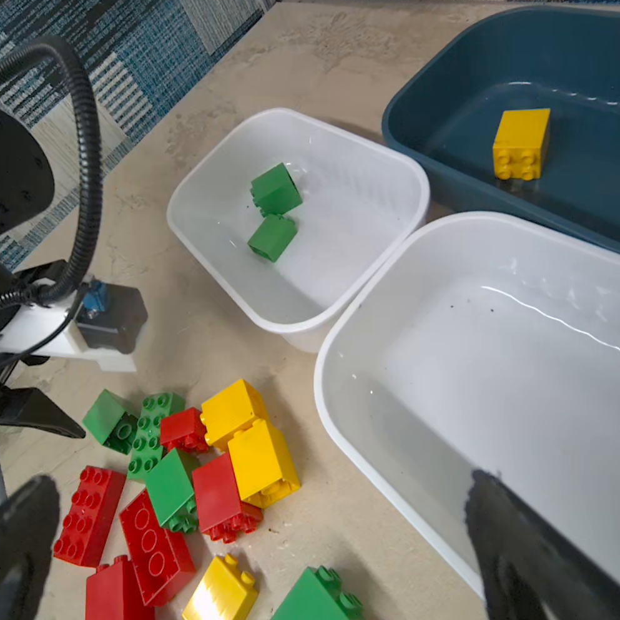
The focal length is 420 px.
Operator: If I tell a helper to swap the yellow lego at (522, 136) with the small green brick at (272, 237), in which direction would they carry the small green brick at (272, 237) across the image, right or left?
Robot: Right.
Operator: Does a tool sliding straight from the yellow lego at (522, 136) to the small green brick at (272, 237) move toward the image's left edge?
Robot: Yes.
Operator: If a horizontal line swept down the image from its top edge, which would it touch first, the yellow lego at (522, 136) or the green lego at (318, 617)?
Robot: The yellow lego.
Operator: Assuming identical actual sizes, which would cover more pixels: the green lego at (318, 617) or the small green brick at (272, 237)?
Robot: The green lego.
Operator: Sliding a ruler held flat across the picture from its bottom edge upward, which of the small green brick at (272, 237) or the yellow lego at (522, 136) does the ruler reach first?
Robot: The small green brick.
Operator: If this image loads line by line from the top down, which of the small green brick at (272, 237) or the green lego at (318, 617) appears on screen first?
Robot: The small green brick.
